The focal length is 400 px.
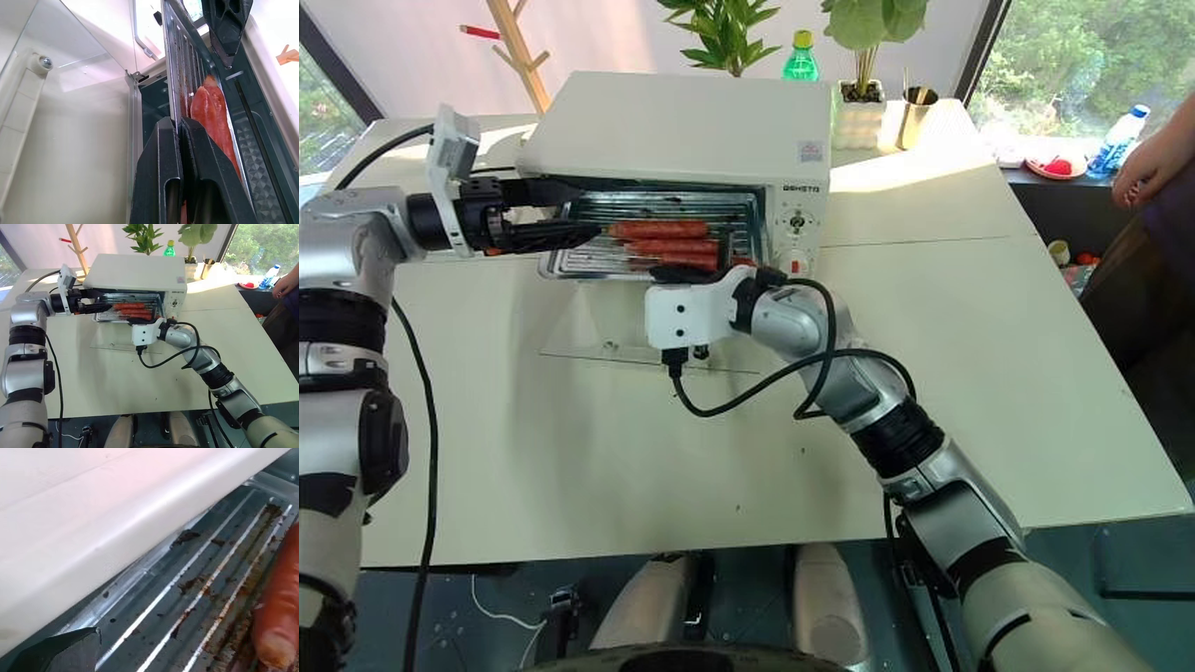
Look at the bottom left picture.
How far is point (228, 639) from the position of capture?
0.155m

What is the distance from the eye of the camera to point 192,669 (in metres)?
0.141

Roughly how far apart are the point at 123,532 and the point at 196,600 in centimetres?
9.1

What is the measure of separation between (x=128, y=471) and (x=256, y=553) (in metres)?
0.117

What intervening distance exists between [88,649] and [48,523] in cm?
3.1

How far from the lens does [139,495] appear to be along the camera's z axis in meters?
0.099

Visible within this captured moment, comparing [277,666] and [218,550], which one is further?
[218,550]

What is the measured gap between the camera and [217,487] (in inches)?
4.57

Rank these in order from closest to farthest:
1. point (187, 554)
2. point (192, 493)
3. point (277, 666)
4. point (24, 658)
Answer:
point (24, 658)
point (192, 493)
point (277, 666)
point (187, 554)

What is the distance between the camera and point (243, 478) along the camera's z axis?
0.130m

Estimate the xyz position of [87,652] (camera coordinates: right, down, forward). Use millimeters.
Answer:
(-15, 23, 95)

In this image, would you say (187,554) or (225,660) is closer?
(225,660)

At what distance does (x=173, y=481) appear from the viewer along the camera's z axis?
0.105m

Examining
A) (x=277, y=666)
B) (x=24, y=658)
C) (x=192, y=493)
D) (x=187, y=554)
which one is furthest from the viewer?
(x=187, y=554)

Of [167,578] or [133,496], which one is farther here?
[167,578]

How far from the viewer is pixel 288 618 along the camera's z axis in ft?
0.479

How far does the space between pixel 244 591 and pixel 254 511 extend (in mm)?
75

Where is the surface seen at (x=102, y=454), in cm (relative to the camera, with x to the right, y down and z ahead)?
(-1.3, -2.9, 11.4)

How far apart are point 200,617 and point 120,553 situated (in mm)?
85

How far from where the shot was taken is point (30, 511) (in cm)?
9.0

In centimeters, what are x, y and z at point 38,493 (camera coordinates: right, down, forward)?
(-2.5, -1.5, 9.6)

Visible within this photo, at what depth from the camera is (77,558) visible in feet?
0.257

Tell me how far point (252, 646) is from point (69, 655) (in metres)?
0.093
